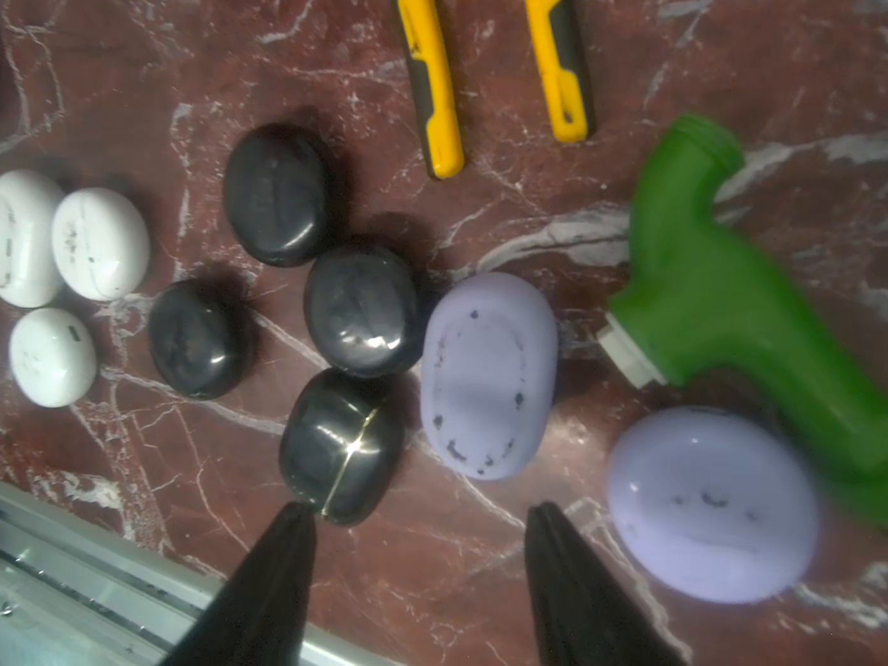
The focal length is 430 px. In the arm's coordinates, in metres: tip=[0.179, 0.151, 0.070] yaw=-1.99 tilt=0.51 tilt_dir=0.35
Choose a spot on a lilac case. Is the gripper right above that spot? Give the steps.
Lilac case: pixel (487, 373)
Spot straight below the gripper: (464, 445)
Gap right in the image ≈ 0.007 m
Gap up in the image ≈ 0.022 m
Image right, in the arm's axes = (cos(yaw), sin(yaw)) = (cos(-1.99), sin(-1.99)) = (-0.407, -0.913)
Image up, in the arm's axes = (-sin(yaw), cos(yaw)) = (0.913, -0.407)
Move = gap right × image right + gap up × image up = 0.007 × (-0.407, -0.913) + 0.022 × (0.913, -0.407) = (0.017, -0.015) m
Target = tip + move = (0.179, 0.151) + (0.017, -0.015) = (0.196, 0.136) m
Distance to move = √(0.017² + (-0.015)²) = 0.023 m
Lined up (within 0.02 m)? 0.023 ≥ 0.02, so no
